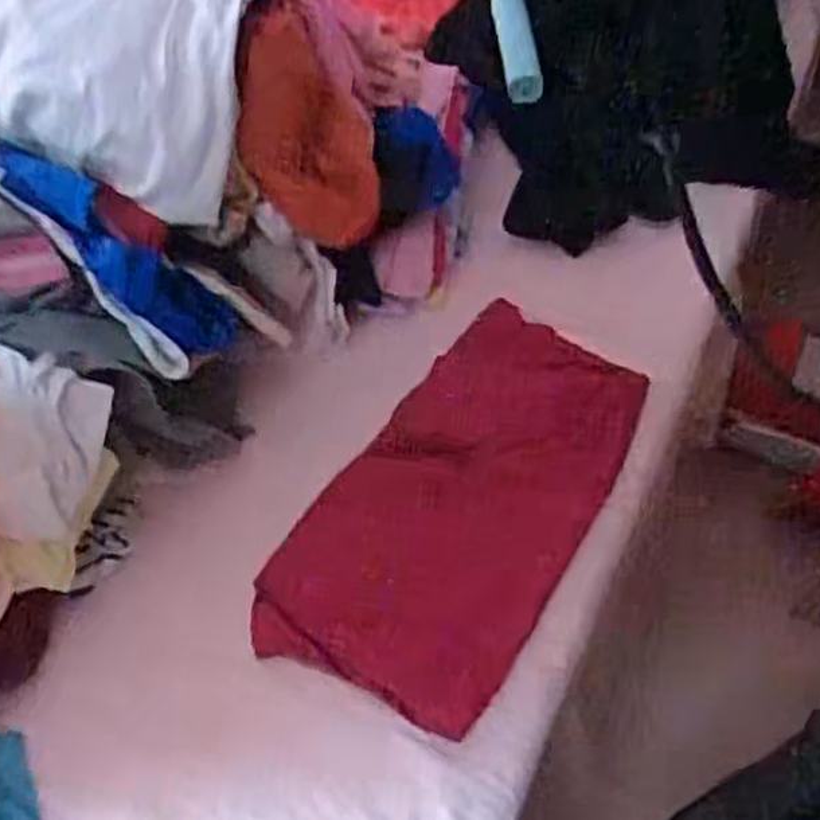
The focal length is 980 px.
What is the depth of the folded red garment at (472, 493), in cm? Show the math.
Edges: (553, 328), (353, 684)
True size: about 33.9 cm
Size in the image = sqrt((553 - 353)^2 + (684 - 328)^2) = 408 px
Depth = focal length * true size / size in the image = 980 * 33.9 / 408 = 81.4 cm
